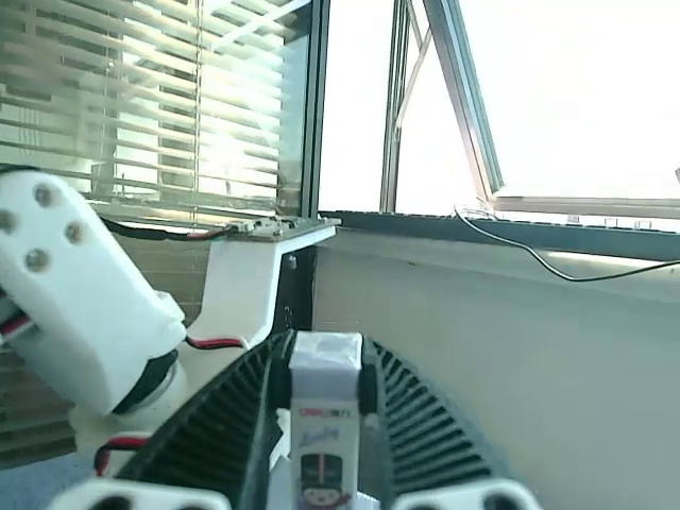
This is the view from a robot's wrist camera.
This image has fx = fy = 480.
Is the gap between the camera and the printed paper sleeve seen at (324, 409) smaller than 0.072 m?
no
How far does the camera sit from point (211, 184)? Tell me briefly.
Somewhere near 0.693 m.
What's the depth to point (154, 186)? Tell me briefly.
Close to 0.644 m.
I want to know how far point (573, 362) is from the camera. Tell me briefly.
0.461 m from the camera.
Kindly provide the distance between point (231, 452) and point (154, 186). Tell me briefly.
Around 0.622 m.
